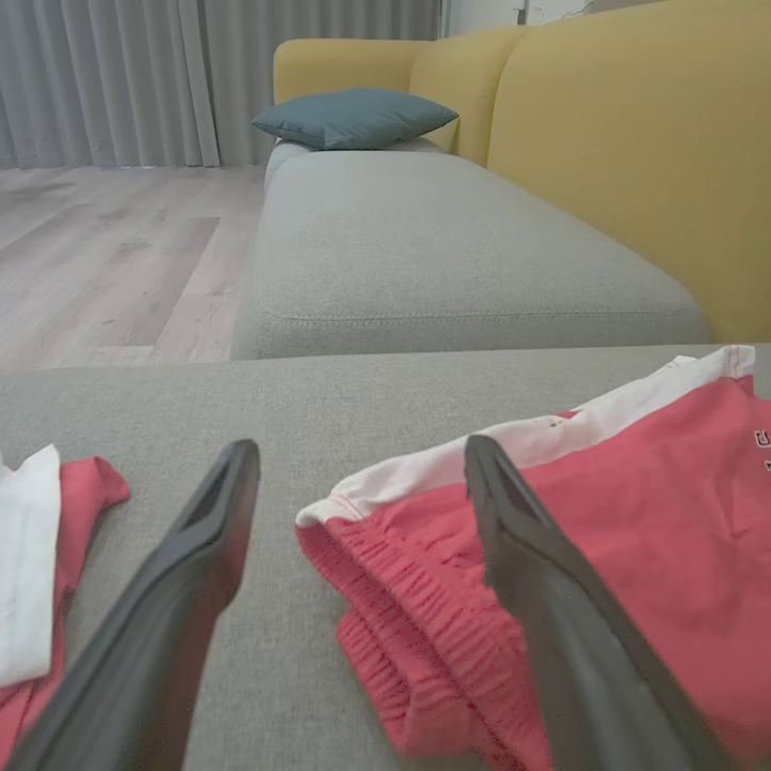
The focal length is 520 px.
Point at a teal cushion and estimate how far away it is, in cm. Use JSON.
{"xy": [353, 116], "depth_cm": 150.3}
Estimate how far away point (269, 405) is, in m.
0.332
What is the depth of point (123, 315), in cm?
137.1
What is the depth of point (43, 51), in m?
2.987
